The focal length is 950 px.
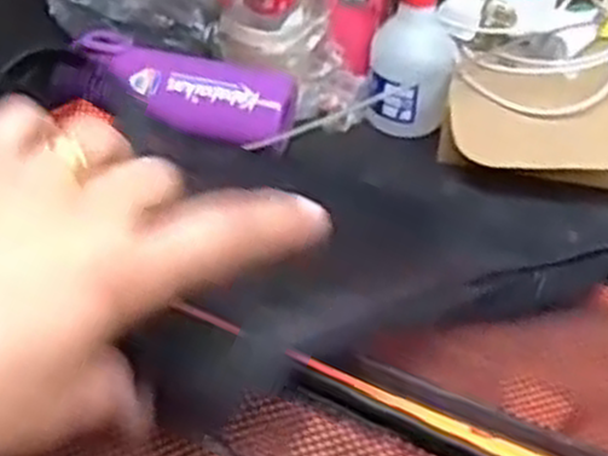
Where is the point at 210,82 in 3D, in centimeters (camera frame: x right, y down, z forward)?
(-8.5, -13.2, 85.8)

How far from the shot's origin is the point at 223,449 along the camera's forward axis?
1.014ft

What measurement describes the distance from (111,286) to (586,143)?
640 millimetres

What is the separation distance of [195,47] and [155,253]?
0.757m

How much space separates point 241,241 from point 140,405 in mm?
67

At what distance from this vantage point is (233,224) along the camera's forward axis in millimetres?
276

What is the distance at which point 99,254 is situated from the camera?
0.818 feet

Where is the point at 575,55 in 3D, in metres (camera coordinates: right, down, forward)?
(0.247, -0.158, 0.870)

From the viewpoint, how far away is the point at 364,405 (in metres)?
0.308

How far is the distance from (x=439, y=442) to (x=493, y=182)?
602 mm

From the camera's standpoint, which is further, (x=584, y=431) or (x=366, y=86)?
(x=366, y=86)

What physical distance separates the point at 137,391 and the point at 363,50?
0.666 m

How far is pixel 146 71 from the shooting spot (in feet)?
2.846

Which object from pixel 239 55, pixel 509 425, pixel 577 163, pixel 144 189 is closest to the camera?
pixel 144 189

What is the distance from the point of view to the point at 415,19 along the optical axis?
0.875m

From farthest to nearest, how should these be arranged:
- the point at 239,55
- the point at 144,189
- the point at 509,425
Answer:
the point at 239,55, the point at 509,425, the point at 144,189

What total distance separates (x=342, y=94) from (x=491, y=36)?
152 millimetres

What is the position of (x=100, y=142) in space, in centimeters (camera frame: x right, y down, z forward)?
(-6.3, -2.7, 29.1)

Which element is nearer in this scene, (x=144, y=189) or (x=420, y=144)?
(x=144, y=189)

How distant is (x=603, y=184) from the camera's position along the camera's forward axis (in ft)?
2.751

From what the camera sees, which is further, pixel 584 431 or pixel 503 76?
pixel 503 76

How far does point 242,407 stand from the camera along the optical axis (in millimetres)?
313

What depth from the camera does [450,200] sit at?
2.926 ft
